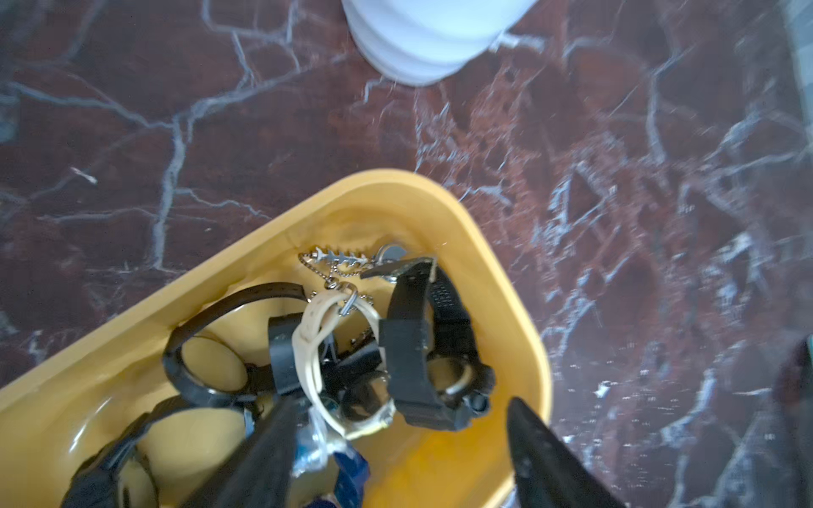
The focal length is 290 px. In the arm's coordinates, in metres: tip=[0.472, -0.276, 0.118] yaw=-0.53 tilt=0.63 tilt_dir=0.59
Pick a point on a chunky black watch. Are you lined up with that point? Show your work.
Chunky black watch: at (453, 367)
Spot straight below the gripper: (367, 358)
Gap right in the picture ≈ 0.049 m
Gap up in the picture ≈ -0.007 m
Picture right, in the arm's axes = (cos(yaw), sin(yaw)) = (cos(-0.53), sin(-0.53)) = (0.863, -0.506)
Picture up, in the arm's axes = (-sin(yaw), cos(yaw)) = (0.506, 0.863)
Move = gap right × picture right + gap up × picture up = 0.049 × (0.863, -0.506) + (-0.007) × (0.506, 0.863) = (0.039, -0.031) m
Target = tip + move = (0.472, -0.276) + (0.039, -0.031) = (0.511, -0.307) m
Length of the move = √(0.039² + (-0.031)²) = 0.050 m
Lined up (within 0.02 m)? 0.050 ≥ 0.02, so no
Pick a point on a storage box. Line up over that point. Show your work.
Storage box: at (69, 406)
Spot straight below the gripper: (367, 358)
Gap right in the picture ≈ -0.137 m
Gap up in the picture ≈ -0.013 m
Picture right, in the arm's axes = (cos(yaw), sin(yaw)) = (cos(-0.53), sin(-0.53)) = (0.863, -0.506)
Picture up, in the arm's axes = (-sin(yaw), cos(yaw)) = (0.506, 0.863)
Move = gap right × picture right + gap up × picture up = -0.137 × (0.863, -0.506) + (-0.013) × (0.506, 0.863) = (-0.125, 0.058) m
Target = tip + move = (0.472, -0.276) + (-0.125, 0.058) = (0.347, -0.218) m
Length of the move = √((-0.125)² + 0.058²) = 0.138 m
Lined up to begin with (within 0.02 m)? 0.138 ≥ 0.02, so no
